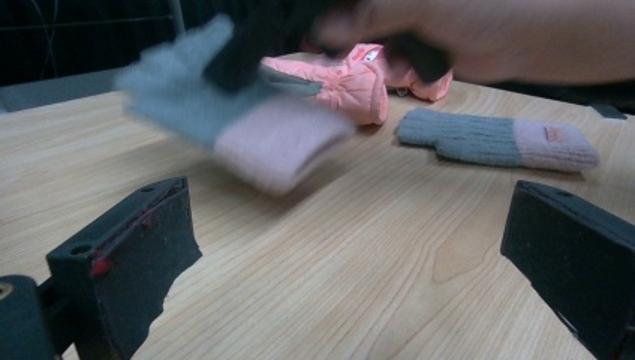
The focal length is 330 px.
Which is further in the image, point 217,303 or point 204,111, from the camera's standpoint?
point 204,111

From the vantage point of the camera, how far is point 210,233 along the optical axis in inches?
7.80

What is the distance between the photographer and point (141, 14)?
1.256 metres

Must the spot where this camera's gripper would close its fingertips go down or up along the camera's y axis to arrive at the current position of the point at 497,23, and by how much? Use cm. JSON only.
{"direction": "up", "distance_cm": 8.9}

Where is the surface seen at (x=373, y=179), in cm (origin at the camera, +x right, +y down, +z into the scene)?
(4.3, -0.1, 25.1)

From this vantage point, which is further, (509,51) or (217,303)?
(509,51)

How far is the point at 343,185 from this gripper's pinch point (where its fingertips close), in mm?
130

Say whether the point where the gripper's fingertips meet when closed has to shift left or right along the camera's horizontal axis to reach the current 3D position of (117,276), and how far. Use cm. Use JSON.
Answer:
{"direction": "left", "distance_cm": 5.0}

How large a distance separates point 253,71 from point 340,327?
0.490ft

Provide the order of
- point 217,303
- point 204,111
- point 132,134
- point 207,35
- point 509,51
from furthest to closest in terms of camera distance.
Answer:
point 132,134 > point 207,35 > point 204,111 > point 509,51 > point 217,303

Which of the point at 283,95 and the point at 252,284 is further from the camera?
the point at 283,95

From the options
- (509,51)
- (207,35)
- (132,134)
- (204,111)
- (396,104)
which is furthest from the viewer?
(396,104)

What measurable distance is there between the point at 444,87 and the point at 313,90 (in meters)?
0.187

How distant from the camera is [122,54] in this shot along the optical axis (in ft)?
4.235

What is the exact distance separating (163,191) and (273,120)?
13.2 cm

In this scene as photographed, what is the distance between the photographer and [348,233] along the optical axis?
198mm

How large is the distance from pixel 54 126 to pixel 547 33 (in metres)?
0.434

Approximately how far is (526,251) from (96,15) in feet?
5.018

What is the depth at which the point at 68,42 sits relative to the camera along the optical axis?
3.856 feet

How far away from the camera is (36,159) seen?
0.915 feet

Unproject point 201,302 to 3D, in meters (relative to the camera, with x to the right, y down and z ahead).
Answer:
(-0.056, 0.059, 0.156)

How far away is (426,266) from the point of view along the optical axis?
0.576 feet

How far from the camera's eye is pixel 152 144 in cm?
30.3

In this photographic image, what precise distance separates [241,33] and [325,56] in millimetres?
49

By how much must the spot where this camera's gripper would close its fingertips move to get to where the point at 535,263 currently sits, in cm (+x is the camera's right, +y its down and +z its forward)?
(4.2, 1.2, -3.6)

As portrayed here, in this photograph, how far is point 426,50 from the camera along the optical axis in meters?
0.189

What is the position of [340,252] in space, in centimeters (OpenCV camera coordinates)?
(1.3, 4.1, 18.4)
